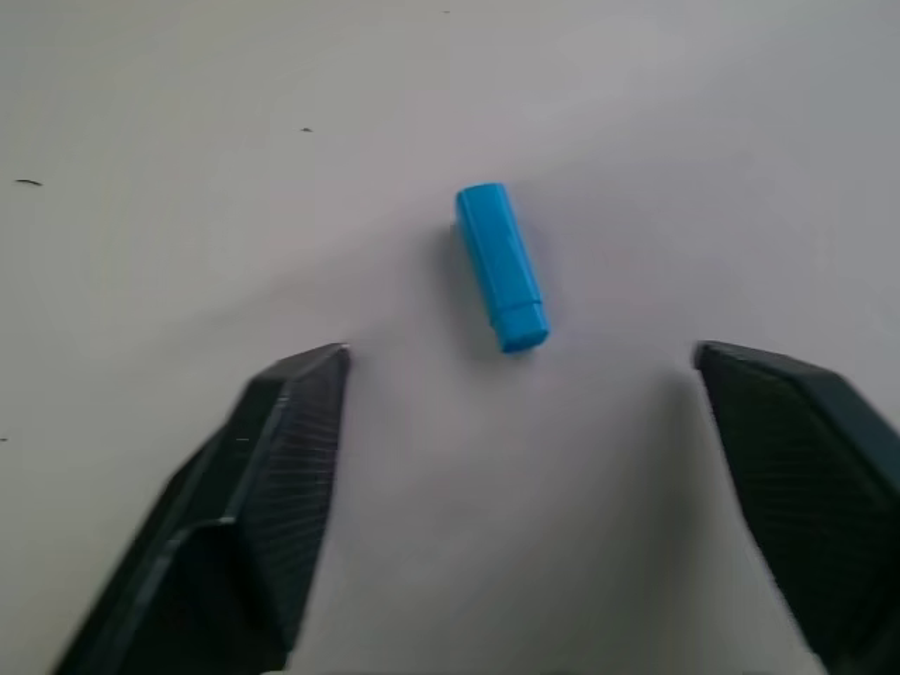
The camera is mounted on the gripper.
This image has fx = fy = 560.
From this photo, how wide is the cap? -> ~11 mm
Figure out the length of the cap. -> ~35 mm
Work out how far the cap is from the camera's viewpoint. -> ~107 mm
